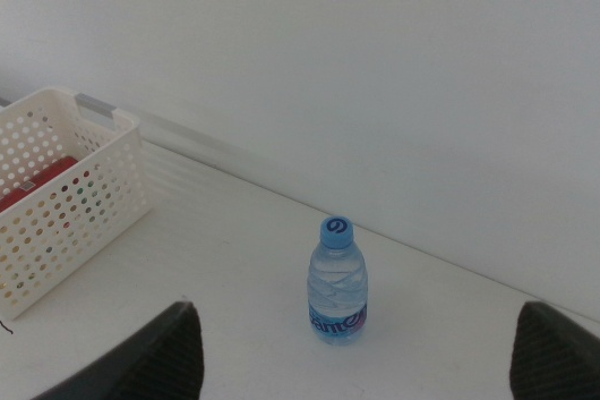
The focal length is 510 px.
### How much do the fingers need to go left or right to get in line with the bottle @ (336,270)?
Left 2 mm.

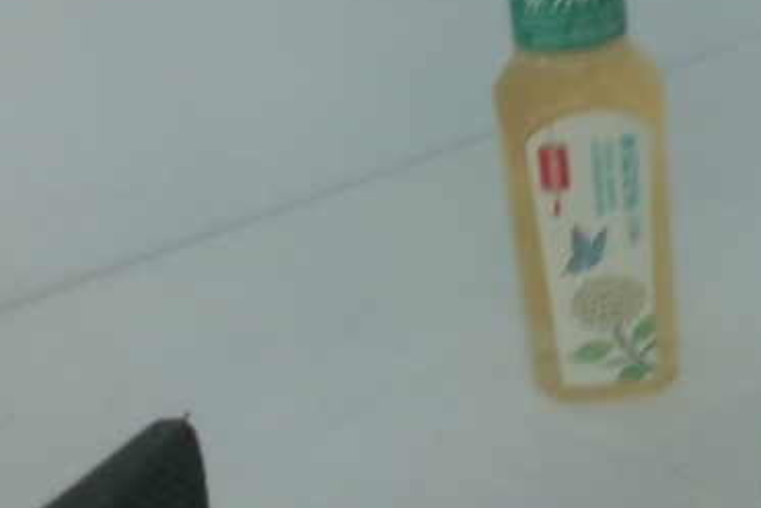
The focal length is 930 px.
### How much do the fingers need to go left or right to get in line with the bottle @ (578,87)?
Right 36 mm.

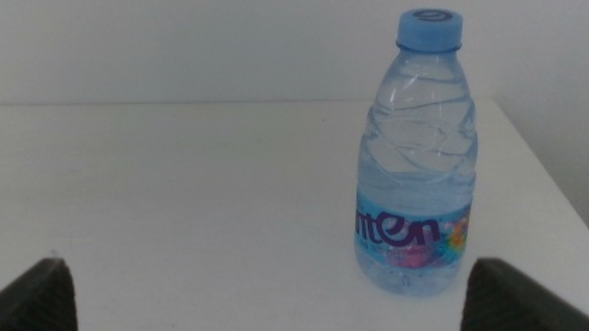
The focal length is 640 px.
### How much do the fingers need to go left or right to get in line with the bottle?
Right 88 mm.

